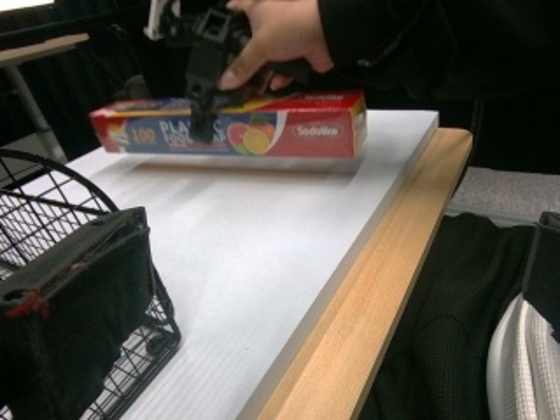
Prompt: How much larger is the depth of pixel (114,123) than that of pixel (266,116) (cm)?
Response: 11.9 cm

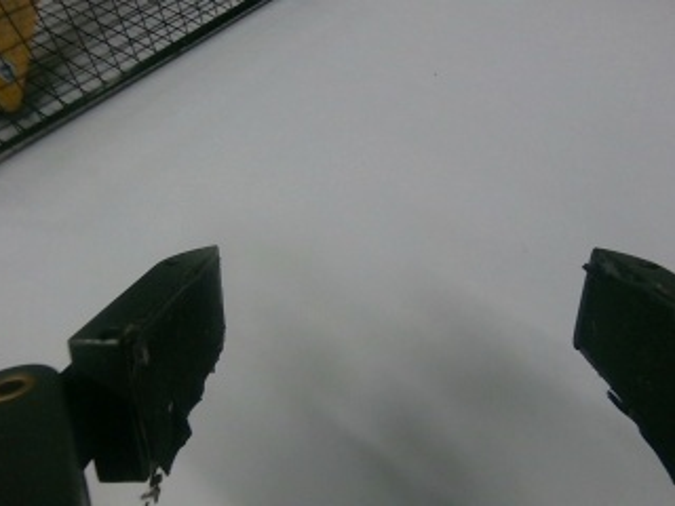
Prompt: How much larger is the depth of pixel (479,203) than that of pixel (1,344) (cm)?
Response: 3.5 cm

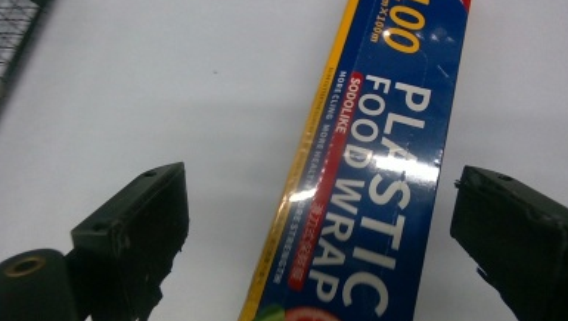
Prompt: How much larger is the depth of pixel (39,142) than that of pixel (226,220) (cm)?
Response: 3.5 cm

